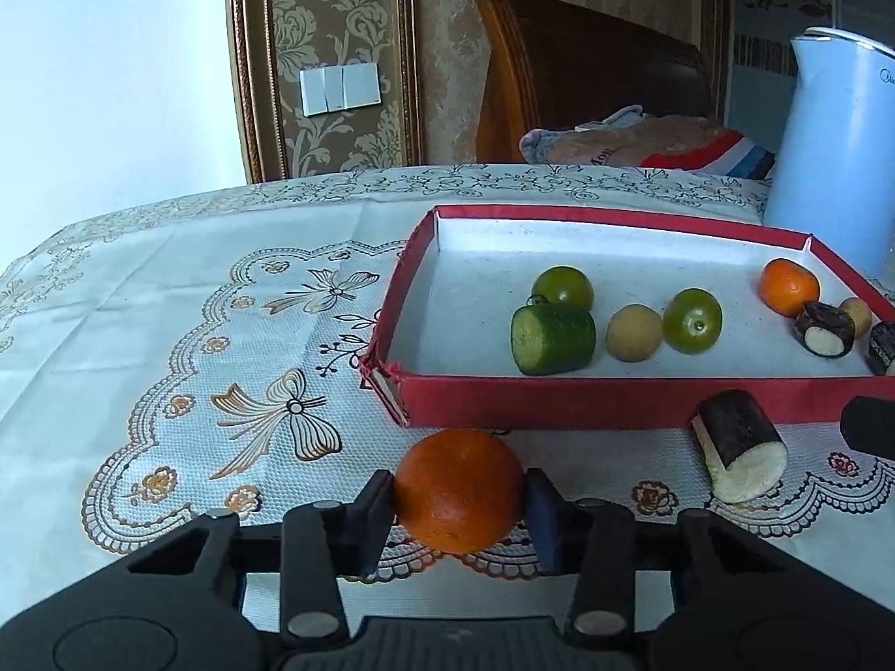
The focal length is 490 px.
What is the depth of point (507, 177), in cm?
52.9
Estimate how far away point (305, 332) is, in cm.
26.9
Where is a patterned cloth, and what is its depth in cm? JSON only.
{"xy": [214, 323], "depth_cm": 28.1}
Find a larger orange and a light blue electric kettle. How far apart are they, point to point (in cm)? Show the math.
Larger orange: at (457, 482), depth: about 13.4 cm
Light blue electric kettle: at (849, 167), depth: about 30.8 cm
Offset across the image: about 41.2 cm
Depth offset = 30.8 - 13.4 = 17.4 cm
Straight-line distance = sqrt(offset across the image^2 + depth offset^2) = sqrt(41.2^2 + 17.4^2) = 44.7 cm
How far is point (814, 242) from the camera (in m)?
0.314
